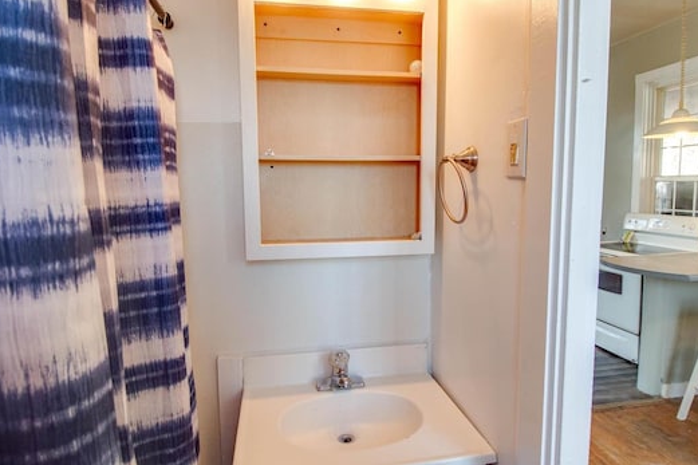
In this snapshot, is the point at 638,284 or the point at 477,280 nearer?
the point at 477,280

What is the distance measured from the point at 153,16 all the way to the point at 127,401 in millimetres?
1064

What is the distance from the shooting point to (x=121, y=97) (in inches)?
28.8

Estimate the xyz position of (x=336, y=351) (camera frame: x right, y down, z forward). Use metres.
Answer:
(-0.04, 0.41, 1.36)

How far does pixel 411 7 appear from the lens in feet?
4.19

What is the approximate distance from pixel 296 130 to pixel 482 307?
0.82 meters

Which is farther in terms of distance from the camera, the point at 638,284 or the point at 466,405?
the point at 638,284

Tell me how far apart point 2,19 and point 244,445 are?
100 centimetres

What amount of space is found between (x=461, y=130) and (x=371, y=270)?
55cm

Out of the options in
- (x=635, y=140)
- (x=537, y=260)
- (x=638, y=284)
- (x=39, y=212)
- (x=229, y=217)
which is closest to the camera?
(x=39, y=212)

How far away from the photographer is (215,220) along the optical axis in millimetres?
1295

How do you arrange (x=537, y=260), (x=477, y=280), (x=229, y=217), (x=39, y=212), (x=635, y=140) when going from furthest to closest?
1. (x=635, y=140)
2. (x=229, y=217)
3. (x=477, y=280)
4. (x=537, y=260)
5. (x=39, y=212)

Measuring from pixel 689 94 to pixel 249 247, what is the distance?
3.59 metres

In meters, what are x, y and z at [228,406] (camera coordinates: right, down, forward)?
(-0.41, 0.58, 1.33)

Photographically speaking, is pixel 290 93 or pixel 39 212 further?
pixel 290 93

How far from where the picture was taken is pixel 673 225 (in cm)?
302

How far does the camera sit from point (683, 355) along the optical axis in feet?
8.40

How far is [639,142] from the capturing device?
3.42m

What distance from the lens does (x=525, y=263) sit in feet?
2.80

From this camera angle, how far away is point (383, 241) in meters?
1.35

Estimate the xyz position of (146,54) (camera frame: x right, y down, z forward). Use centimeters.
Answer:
(-38, -34, 75)

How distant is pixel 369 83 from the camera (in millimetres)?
1393

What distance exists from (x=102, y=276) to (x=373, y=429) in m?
1.03
